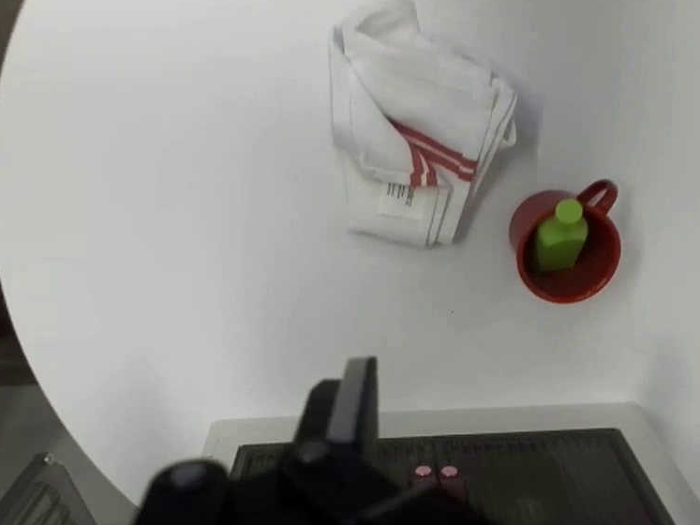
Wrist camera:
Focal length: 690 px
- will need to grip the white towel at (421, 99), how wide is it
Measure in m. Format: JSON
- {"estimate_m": 0.159}
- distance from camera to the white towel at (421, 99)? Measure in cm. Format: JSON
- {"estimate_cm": 59.7}
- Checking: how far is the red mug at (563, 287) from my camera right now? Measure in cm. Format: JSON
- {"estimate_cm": 61.7}
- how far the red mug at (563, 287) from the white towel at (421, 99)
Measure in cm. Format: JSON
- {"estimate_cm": 20.7}
